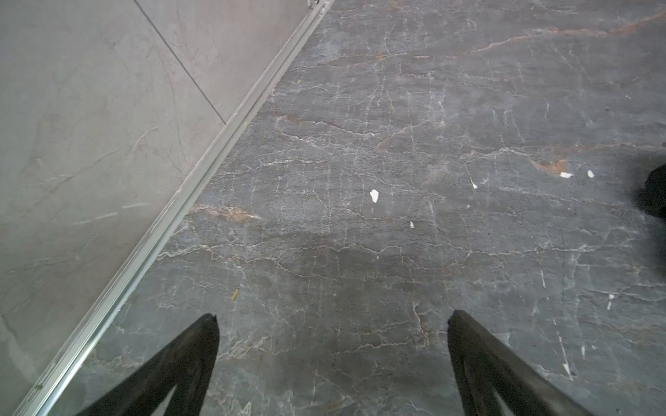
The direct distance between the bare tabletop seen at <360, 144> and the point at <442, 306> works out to 5in.
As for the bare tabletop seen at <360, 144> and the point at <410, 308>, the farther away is the bare tabletop seen at <360, 144>.
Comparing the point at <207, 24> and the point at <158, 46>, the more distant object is the point at <207, 24>.
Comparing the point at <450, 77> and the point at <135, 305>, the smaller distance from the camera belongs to the point at <135, 305>.
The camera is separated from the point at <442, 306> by 6in.
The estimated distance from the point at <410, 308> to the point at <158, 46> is 12in.
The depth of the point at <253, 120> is 10in.
